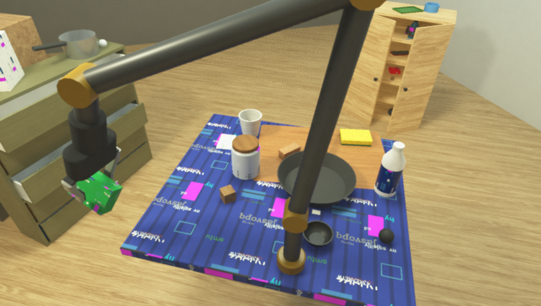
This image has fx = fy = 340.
- From this vantage point, how far off is the bowl at (318, 233)?
- I'd estimate 0.91 m.
- From this vantage point, how far off is the sponge at (355, 138)?
- I'd estimate 1.22 m.
- From this vantage point, how far off is the jar at (245, 157)?
- I'd estimate 1.01 m.
- From this vantage point, how far off is the card at (225, 141)?
- I'd estimate 1.23 m.
- From this vantage point, how far off is pixel (74, 82)?
- I'd estimate 0.51 m.
- From this vantage point, how far off is pixel (376, 298)?
- I'd estimate 0.78 m.
- What's nearer the camera in this picture, pixel (477, 190) or pixel (28, 289)?
- I'd say pixel (28, 289).
- Of the two, pixel (47, 117) and pixel (309, 111), which is closest to the camera?
- Pixel (47, 117) is closest.
